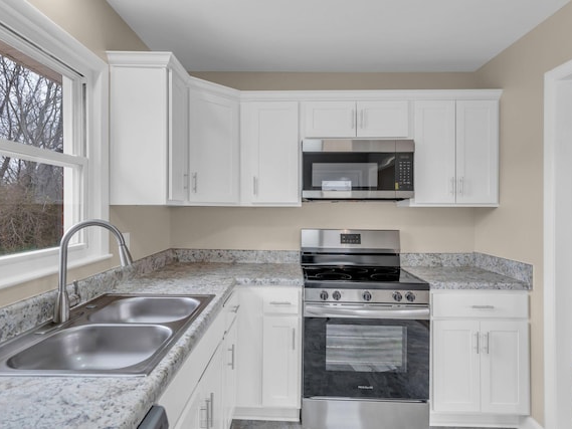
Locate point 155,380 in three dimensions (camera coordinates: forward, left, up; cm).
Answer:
(92, 34, -44)

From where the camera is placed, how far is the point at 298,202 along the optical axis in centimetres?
254

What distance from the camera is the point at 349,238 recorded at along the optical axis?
110 inches

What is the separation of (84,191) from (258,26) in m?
1.40

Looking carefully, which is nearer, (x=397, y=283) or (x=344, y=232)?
(x=397, y=283)

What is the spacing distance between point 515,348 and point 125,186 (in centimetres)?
252

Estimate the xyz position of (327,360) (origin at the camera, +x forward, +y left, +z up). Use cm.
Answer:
(218, -26, -91)

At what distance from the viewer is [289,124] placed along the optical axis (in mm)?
2522

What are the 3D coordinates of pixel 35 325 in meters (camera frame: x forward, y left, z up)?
(1.31, 0.95, -0.42)

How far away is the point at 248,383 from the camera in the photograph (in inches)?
87.4

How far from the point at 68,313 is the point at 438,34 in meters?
2.54

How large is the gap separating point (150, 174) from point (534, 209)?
229 cm

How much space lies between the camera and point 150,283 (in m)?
2.01

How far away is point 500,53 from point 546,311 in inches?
69.6

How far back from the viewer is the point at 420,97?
2.50 metres

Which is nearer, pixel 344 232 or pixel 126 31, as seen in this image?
pixel 126 31

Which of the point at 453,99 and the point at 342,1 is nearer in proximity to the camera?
the point at 342,1

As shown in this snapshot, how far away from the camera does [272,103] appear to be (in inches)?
99.2

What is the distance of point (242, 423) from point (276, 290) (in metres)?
0.89

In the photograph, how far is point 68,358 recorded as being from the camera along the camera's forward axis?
1269mm

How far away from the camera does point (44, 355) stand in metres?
1.19
